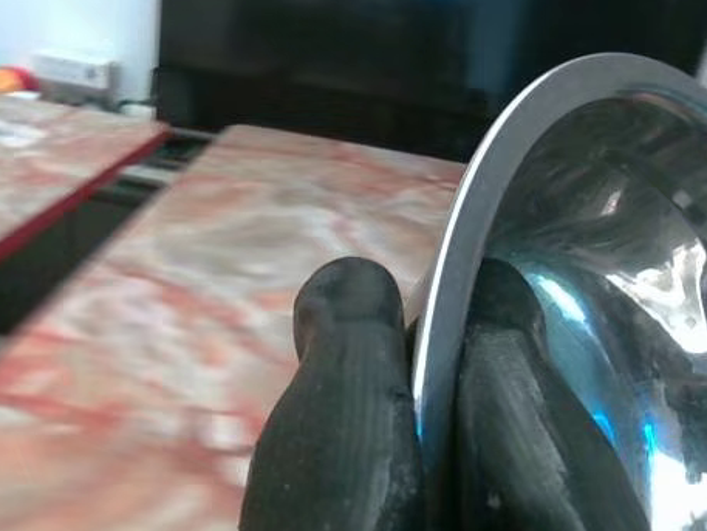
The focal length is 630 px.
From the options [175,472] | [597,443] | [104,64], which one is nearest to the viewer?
[597,443]

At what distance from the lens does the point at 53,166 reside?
707 millimetres

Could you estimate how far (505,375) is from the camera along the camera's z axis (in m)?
0.068

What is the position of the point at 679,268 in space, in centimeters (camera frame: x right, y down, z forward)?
(8.5, 0.1, 16.1)

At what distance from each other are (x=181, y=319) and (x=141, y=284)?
58 millimetres

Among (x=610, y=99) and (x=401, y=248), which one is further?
(x=401, y=248)

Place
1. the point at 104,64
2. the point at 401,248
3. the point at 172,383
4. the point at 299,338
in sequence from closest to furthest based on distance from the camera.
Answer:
the point at 299,338 → the point at 172,383 → the point at 401,248 → the point at 104,64

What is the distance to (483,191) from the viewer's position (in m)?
0.085

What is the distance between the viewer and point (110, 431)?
1.084ft

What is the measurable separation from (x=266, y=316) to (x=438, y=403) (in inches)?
15.64

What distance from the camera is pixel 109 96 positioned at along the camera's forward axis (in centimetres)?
137.7

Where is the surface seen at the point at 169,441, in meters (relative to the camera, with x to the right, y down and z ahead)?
(-0.098, 0.094, 0.331)

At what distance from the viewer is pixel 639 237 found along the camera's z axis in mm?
157

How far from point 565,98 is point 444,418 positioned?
60 millimetres

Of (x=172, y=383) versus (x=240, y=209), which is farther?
(x=240, y=209)

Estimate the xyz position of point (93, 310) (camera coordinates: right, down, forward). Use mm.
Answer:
(-179, 31, 428)

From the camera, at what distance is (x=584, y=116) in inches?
4.61

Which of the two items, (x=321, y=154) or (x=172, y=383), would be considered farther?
(x=321, y=154)

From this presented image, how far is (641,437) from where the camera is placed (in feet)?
0.528

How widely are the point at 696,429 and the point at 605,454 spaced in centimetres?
12.1

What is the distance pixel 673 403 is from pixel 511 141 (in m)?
0.111

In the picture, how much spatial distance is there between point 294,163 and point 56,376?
0.529 metres

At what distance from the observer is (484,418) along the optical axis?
6.5 cm
